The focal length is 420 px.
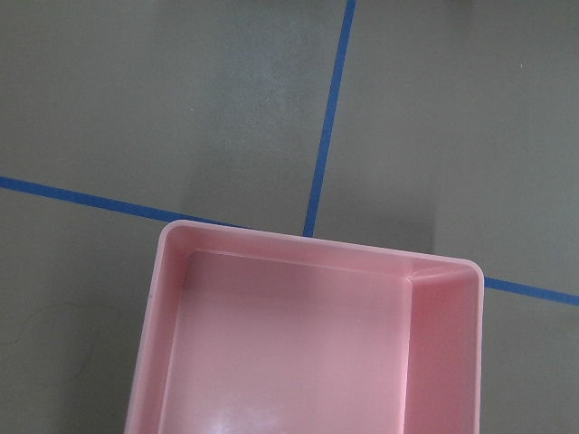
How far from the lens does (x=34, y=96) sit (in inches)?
15.54

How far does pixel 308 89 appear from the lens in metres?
0.438

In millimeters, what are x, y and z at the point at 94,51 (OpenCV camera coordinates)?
(-193, -161, 411)

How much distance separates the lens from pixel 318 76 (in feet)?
1.454

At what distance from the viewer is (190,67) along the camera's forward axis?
423 millimetres

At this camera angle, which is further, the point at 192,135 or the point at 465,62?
the point at 465,62

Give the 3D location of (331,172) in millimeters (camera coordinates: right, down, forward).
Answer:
(42, -44, 427)

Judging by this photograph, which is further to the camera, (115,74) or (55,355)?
(115,74)

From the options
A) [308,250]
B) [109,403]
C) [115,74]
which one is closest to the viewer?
[308,250]

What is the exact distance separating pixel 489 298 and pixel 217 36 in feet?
1.281

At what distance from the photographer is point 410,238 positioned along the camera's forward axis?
0.428 meters

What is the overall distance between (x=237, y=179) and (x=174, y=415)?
0.724 feet

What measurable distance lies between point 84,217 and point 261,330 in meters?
0.193

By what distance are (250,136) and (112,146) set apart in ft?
0.431

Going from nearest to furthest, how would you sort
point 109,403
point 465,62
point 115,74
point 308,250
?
point 308,250, point 109,403, point 115,74, point 465,62

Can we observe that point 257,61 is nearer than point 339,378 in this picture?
No

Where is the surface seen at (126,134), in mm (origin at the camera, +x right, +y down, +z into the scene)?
(-158, -78, 402)

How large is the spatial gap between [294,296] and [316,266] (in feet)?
0.116

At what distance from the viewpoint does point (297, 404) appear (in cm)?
38.2

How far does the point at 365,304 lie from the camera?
1.336 feet

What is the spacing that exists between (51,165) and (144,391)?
228 mm

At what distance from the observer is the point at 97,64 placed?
409 millimetres

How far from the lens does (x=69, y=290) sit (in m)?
0.371
